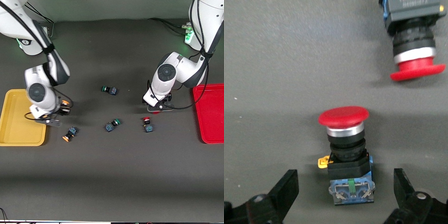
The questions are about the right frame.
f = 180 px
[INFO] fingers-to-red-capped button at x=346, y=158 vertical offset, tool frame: up: 1 inch
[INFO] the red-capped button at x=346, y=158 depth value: 6 inches
